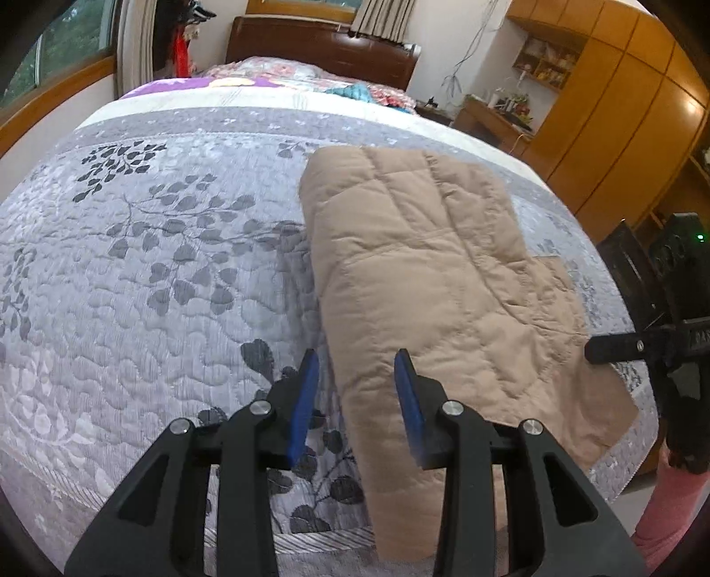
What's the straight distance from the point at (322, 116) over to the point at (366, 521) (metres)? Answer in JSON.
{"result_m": 0.550}
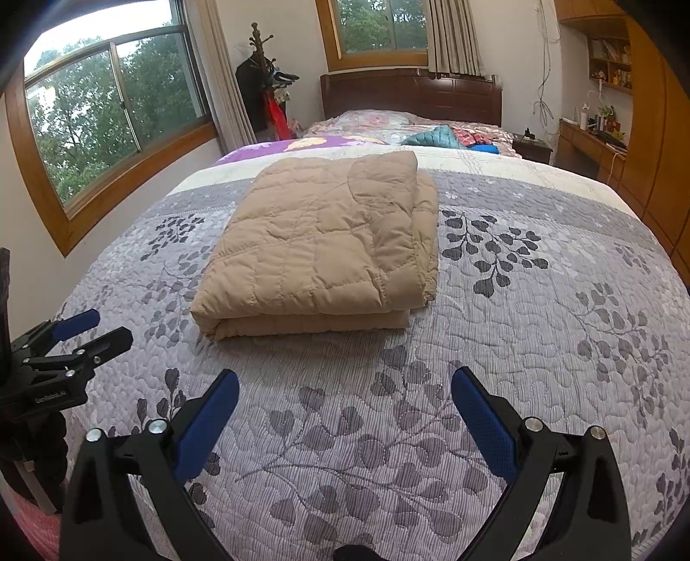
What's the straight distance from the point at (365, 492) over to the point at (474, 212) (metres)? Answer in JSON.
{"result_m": 0.366}
